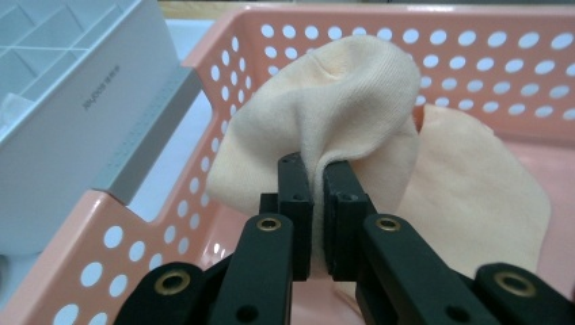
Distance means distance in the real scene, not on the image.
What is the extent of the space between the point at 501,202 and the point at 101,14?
379 mm

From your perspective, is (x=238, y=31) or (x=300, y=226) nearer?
(x=300, y=226)

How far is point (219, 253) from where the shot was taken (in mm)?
180

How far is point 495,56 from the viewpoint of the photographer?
169mm

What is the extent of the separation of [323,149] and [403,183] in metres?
0.041

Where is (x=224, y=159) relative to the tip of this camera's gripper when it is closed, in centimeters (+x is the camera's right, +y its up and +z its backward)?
(-3.6, 1.0, -1.6)

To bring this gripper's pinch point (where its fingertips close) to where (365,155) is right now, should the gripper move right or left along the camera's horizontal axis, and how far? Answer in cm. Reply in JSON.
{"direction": "right", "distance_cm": 1.8}

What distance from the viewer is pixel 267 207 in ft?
0.297

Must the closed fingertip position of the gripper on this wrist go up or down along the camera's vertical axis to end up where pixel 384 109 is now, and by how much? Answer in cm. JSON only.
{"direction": "up", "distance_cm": 2.6}

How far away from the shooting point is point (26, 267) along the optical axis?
19.1 cm

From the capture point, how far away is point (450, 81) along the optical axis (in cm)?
18.8

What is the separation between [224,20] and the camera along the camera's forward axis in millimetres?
185

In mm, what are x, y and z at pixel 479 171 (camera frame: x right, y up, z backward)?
(116, -5, -176)

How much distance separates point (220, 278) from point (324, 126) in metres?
0.055

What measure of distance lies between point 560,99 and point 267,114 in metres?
0.188

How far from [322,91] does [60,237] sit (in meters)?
0.108

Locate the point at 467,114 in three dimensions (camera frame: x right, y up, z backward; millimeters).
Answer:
(116, 31, -187)

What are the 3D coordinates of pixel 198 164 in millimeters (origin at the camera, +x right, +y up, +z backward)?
(-50, -1, -169)

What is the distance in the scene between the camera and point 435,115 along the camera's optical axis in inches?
7.36

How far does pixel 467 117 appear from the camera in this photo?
0.602 feet

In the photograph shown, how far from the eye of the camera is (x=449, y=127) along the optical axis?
181 millimetres

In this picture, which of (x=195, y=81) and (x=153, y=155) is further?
(x=195, y=81)

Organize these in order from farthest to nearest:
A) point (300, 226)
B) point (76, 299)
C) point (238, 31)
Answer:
point (238, 31) > point (76, 299) > point (300, 226)

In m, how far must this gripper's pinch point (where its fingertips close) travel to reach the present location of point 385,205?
0.034

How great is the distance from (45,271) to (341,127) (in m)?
0.112

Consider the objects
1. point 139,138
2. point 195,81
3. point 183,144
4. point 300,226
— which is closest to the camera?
point 300,226

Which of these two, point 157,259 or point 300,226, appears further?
point 157,259
